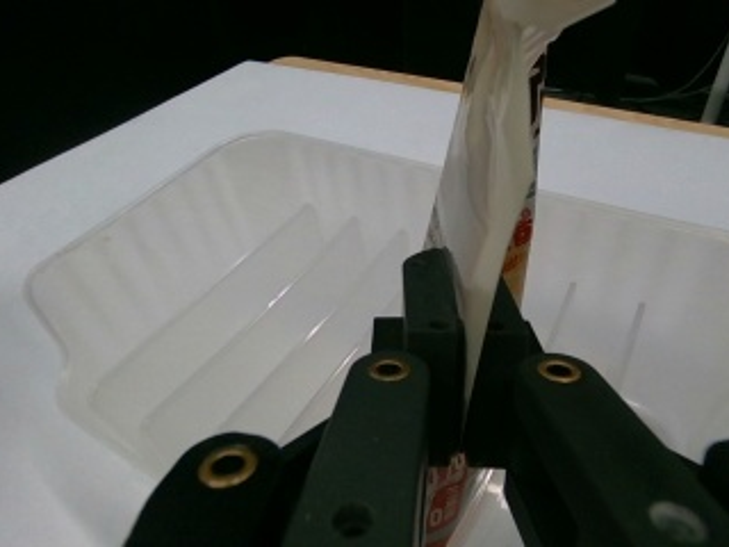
distance camera the bin located at <203, 283>
Answer:
236 millimeters
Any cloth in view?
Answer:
no
Estimate the true distance between the spot at <46, 290> and the spot at <727, 365>.
Answer:
241 millimeters
